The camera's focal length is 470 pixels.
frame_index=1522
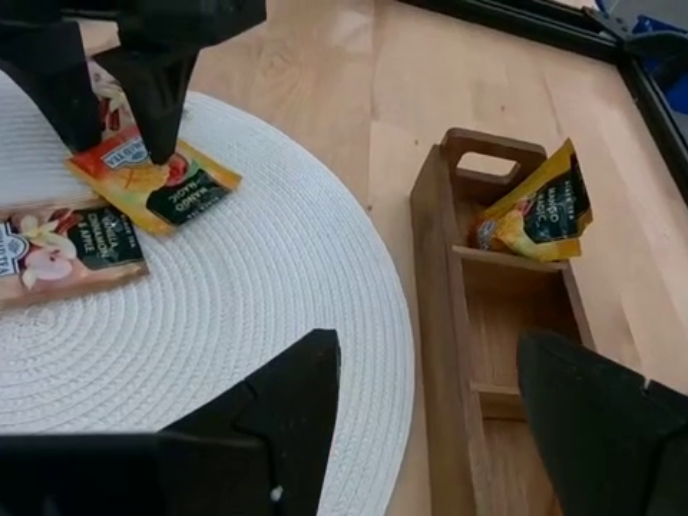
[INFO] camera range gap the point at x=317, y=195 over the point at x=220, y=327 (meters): 0.063
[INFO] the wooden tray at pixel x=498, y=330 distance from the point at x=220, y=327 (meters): 0.159
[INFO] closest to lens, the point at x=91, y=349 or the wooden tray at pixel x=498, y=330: point at x=91, y=349
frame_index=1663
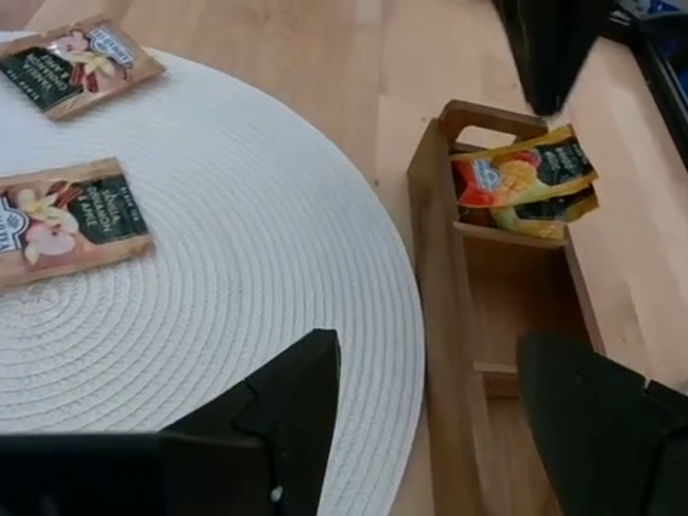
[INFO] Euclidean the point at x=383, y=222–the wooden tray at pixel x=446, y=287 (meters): 0.071
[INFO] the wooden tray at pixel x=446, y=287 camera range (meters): 0.238
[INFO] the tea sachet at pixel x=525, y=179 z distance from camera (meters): 0.250
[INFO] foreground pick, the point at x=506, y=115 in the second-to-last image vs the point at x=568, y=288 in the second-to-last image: point at x=568, y=288 in the second-to-last image
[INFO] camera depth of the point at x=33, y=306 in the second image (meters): 0.223
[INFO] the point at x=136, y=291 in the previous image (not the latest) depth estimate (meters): 0.248
